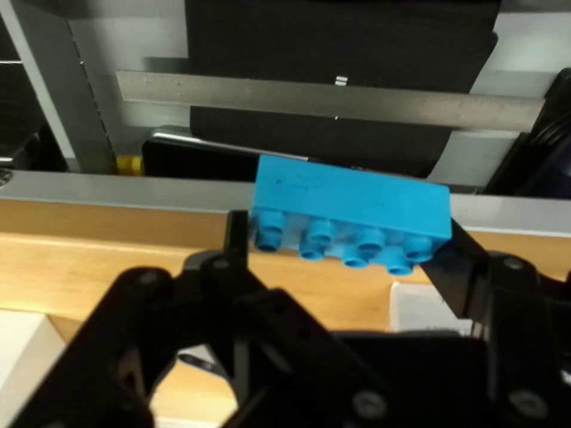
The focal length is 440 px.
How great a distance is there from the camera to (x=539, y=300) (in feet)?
0.334

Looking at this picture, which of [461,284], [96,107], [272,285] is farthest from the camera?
[96,107]

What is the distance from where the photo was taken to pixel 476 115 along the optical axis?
0.305 metres

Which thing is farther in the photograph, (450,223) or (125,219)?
(125,219)

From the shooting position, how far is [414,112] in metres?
0.311

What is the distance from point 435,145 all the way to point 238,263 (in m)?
0.255

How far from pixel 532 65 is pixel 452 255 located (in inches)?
9.20

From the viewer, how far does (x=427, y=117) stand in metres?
0.312

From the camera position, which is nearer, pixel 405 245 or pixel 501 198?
pixel 405 245

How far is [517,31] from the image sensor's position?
0.299m

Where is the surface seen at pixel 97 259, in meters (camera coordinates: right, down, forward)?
(-0.131, 0.032, 0.298)

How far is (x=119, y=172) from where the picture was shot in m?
0.440

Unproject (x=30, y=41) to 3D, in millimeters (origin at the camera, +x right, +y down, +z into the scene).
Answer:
(-182, -123, 302)

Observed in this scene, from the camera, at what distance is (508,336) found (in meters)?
0.088

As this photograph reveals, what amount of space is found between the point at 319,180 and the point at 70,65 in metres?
0.302

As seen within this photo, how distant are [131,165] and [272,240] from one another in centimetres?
32.6

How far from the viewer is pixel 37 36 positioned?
31.0 cm

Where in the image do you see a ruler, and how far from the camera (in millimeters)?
(329, 103), 317 millimeters
